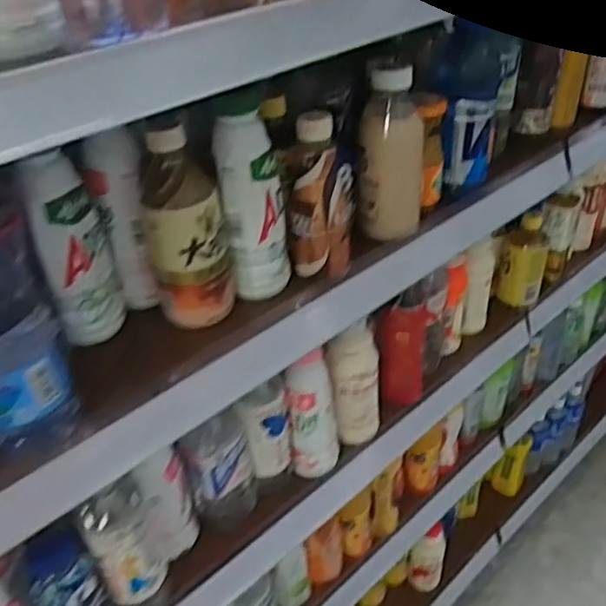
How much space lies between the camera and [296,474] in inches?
31.55

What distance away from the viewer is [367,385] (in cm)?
78.9

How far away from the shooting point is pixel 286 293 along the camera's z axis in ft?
2.034

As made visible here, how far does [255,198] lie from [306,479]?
406 mm

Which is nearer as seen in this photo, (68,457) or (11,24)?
(11,24)

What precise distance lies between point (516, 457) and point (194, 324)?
110.0cm

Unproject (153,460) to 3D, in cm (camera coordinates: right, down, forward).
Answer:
(-15.7, 16.5, 64.4)

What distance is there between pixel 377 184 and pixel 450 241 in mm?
139

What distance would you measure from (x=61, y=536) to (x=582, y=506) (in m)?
1.513

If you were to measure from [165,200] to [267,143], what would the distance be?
10.5cm

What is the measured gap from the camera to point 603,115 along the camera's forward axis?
932mm

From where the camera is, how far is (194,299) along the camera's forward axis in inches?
22.16

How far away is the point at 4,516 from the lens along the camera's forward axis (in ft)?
1.471

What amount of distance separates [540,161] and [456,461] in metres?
0.609

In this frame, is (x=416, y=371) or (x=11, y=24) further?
(x=416, y=371)

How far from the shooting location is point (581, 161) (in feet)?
2.858

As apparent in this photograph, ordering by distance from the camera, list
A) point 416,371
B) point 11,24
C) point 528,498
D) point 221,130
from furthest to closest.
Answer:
point 528,498, point 416,371, point 221,130, point 11,24

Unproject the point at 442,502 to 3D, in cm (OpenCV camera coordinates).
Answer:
(26.0, 37.2, 114.5)

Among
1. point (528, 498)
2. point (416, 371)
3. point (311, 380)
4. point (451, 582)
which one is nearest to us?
point (311, 380)

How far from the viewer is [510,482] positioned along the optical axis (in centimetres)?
145.7

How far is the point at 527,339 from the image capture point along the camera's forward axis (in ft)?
3.477

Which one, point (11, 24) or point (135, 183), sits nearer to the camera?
point (11, 24)

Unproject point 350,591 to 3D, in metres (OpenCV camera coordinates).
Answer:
(0.079, 0.481, 1.021)
